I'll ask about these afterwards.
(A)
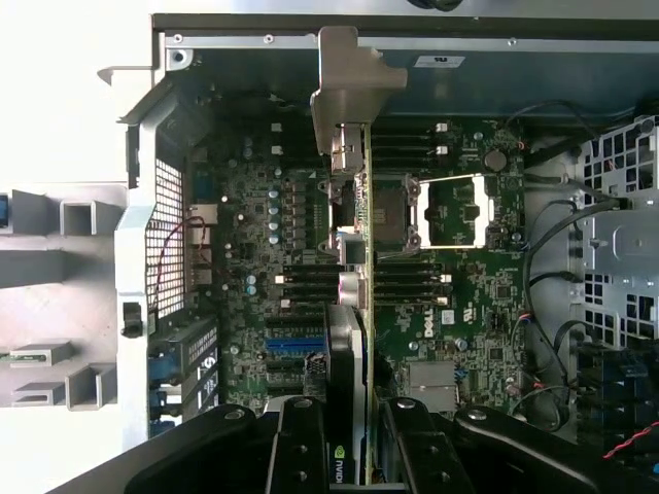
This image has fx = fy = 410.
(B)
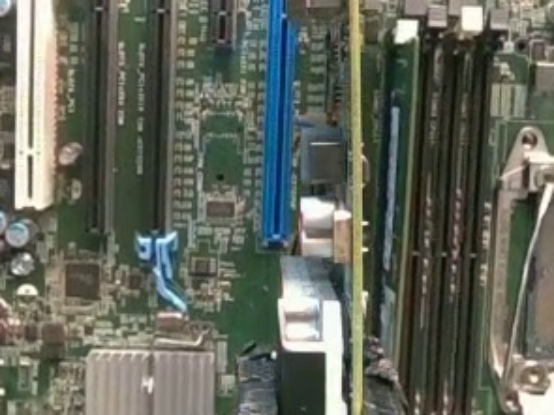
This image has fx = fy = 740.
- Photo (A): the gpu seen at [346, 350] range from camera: 0.132 m
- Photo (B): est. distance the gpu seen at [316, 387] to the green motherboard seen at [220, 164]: 0.141 m
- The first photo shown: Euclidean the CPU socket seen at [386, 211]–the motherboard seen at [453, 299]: 0.103 m
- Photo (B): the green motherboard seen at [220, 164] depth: 0.257 m
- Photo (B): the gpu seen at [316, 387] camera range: 0.125 m
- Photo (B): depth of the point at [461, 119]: 0.252 m
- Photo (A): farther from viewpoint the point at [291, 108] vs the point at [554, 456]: The point at [291, 108]
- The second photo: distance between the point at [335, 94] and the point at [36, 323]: 0.132 m
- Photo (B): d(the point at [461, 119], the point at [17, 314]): 0.169 m
